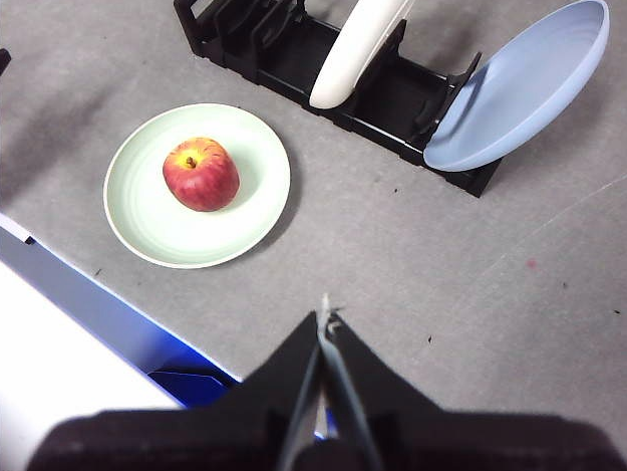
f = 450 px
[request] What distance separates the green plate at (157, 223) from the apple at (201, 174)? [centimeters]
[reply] 9.0 centimetres
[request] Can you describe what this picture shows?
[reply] A gripper is over a grey surface with an apple on a pale green plate and a black rack holding a blue plate and a white dish.
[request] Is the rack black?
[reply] Yes, it's black.
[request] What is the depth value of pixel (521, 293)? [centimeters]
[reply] 45.2 centimetres
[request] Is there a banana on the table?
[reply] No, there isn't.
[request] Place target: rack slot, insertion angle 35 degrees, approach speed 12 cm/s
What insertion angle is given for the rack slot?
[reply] 35 degrees
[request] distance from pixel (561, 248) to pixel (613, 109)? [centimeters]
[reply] 19.6 centimetres
